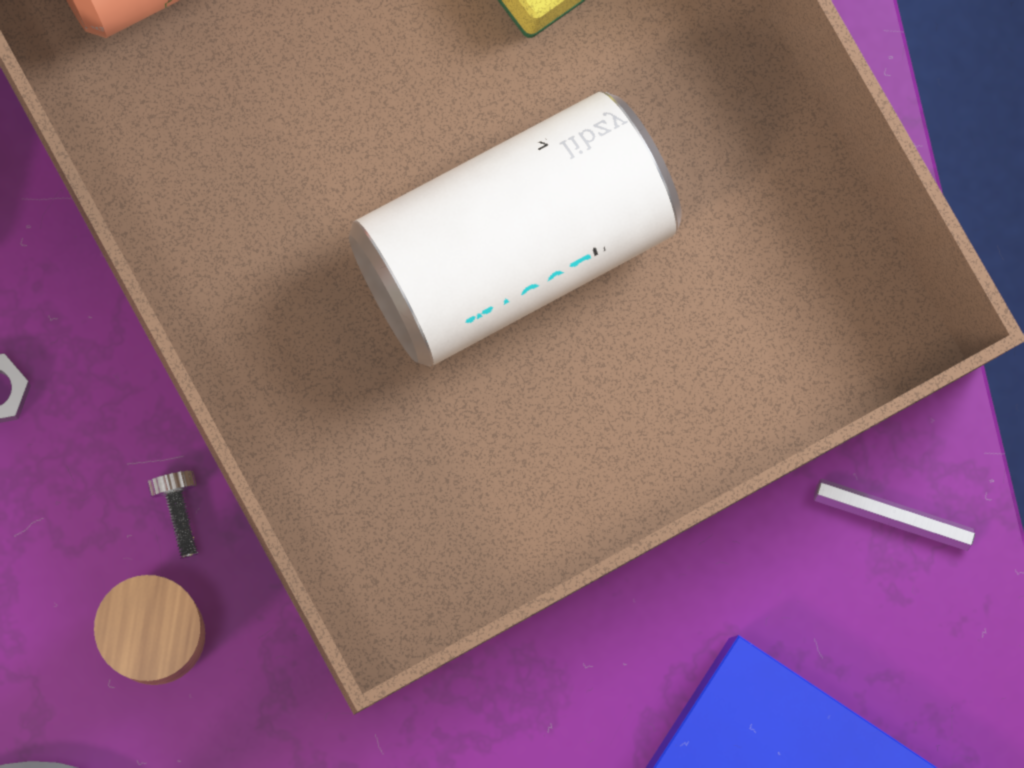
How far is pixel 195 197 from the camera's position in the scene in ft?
3.768

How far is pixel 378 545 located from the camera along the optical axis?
1.135 meters

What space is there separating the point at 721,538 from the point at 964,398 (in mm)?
119

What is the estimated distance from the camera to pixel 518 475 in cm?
114.3

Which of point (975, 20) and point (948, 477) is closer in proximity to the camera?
point (948, 477)

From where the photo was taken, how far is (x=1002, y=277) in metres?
1.835

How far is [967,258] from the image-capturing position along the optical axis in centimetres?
109.5

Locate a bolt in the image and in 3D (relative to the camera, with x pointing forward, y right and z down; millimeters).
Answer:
(177, 506), at (1122, -135, 50)

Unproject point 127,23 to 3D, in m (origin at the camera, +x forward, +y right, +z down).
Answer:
(1.124, -0.156, -0.146)

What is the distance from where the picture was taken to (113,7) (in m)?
1.110

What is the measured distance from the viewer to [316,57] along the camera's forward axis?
1.160 meters

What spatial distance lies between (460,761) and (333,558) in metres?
0.097

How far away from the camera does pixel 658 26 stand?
1.173 m

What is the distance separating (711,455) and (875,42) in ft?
0.631

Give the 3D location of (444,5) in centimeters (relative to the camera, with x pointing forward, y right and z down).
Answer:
(116.8, -2.8, -15.9)

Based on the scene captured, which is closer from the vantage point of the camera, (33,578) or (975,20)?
(33,578)

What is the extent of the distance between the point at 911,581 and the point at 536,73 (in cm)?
26.4
